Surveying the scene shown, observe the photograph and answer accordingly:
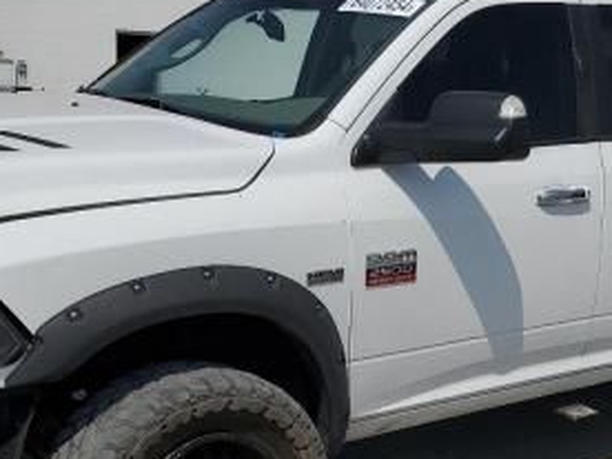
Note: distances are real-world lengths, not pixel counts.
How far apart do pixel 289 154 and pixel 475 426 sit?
7.66 feet

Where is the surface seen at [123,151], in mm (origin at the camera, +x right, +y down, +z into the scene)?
(-509, -214, 3206)

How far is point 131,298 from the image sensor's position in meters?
2.94

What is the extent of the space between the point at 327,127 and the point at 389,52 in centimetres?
39

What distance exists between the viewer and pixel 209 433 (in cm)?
312

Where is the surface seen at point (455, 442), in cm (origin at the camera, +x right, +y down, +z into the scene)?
(68, 96, 502)

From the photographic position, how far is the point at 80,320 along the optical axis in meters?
2.86

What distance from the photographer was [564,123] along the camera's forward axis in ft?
13.4

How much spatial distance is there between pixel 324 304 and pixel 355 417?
0.47 m

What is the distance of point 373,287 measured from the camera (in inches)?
137

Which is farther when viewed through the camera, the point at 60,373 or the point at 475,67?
the point at 475,67

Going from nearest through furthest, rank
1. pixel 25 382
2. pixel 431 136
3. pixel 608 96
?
pixel 25 382
pixel 431 136
pixel 608 96

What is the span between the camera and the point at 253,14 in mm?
4468

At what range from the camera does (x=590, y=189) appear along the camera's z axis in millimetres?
4032

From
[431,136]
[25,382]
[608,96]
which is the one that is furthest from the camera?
[608,96]

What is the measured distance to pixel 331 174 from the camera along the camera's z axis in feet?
11.2

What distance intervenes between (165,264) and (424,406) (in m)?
1.19

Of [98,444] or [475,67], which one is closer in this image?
[98,444]

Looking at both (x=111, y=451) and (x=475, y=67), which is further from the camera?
(x=475, y=67)

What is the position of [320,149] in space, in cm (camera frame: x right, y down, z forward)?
(4, -24, 342)

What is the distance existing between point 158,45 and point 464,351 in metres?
1.82

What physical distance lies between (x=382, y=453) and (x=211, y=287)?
206cm

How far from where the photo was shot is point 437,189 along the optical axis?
3.61m
